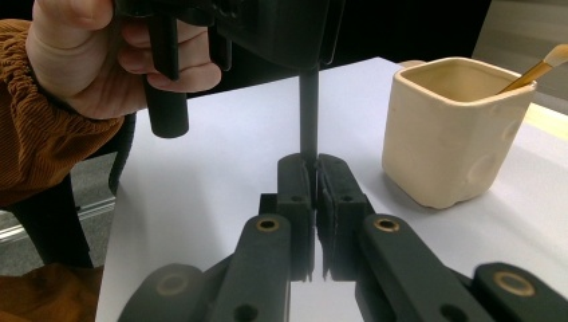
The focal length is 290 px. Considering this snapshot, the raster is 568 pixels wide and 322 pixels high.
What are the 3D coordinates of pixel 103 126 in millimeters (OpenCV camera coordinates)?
(-135, -26, 218)

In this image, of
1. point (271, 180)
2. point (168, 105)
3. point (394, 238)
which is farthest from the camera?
point (271, 180)

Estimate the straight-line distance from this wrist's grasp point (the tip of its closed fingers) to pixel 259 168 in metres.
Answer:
0.234

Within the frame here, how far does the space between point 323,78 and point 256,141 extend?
9.00 inches

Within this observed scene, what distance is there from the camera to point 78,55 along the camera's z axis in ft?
0.508

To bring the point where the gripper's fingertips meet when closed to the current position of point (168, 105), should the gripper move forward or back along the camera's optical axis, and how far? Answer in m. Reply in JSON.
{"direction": "forward", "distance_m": 0.061}

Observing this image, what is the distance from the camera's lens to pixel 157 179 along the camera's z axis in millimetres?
347

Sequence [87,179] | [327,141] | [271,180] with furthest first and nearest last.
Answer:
[87,179] > [327,141] > [271,180]

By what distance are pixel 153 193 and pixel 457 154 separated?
0.302m

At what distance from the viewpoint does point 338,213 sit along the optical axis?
77 mm

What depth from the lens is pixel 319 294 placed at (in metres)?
0.215

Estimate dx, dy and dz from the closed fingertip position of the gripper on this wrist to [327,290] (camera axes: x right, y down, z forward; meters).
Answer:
(0.024, 0.088, 0.104)

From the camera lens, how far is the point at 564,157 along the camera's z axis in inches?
11.96

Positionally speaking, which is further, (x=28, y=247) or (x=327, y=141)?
(x=28, y=247)

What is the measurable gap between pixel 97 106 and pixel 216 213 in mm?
147

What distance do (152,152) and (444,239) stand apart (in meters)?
0.358

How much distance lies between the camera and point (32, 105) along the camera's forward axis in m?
0.188

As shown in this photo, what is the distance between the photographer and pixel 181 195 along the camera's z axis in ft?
1.046

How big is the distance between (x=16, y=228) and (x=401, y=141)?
1.643 m

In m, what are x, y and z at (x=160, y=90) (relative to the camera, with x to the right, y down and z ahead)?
(-0.071, -0.041, 0.167)

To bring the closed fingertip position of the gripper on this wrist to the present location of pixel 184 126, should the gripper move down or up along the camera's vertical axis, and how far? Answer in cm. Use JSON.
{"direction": "up", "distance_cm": 3.1}

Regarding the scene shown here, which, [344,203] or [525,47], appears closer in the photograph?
[344,203]

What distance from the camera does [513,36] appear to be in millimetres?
1273

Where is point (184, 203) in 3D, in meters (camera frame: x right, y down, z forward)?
(-0.105, 0.045, 0.309)

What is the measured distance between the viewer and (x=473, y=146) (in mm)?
219

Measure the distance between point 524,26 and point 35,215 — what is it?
1734 millimetres

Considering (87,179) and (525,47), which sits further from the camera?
(87,179)
